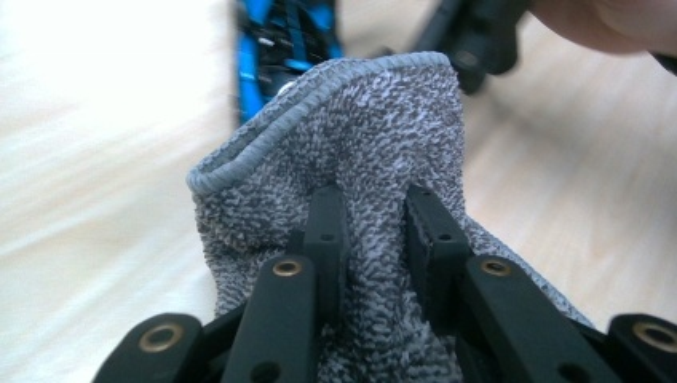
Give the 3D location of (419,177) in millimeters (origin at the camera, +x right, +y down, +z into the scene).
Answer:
(22, -4, 97)

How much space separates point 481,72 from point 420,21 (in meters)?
0.17

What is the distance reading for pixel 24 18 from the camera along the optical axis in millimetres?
199

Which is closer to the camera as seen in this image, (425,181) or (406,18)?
(425,181)

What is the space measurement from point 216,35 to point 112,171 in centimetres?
11.4

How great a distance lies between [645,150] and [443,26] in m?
0.23

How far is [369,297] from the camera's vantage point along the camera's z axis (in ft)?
0.26

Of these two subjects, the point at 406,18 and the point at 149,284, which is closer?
the point at 149,284

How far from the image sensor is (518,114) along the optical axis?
25.3 cm

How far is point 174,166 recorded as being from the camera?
0.571 ft

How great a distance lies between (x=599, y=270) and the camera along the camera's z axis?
0.20 meters

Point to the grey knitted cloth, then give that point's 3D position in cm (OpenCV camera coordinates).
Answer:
[352, 168], at (0.3, -0.6, 9.1)

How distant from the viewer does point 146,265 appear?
148mm

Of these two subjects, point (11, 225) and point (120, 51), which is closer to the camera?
point (11, 225)

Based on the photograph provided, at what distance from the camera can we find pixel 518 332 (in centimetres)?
5.2

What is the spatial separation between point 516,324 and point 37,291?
6.63 inches

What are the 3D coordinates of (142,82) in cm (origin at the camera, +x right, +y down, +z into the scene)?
(-11.1, -6.2, 19.6)

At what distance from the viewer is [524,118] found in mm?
252
